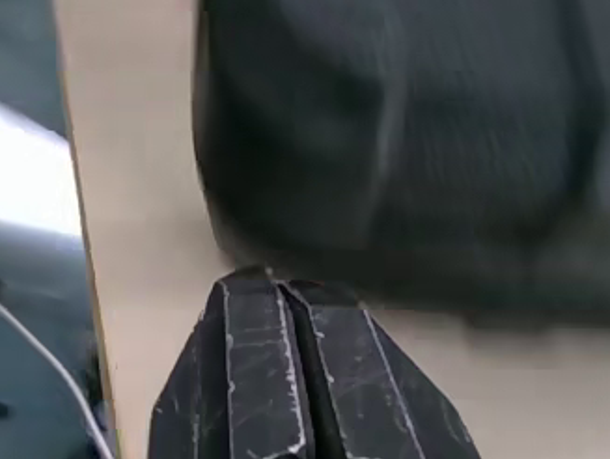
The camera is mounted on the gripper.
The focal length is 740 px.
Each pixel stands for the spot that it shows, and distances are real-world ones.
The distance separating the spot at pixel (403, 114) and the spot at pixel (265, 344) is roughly 2.1 inches.
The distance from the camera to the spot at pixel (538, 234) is 4.9 inches.
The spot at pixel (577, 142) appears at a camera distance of 4.6 inches.
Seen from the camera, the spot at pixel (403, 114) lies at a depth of 4.5 inches.
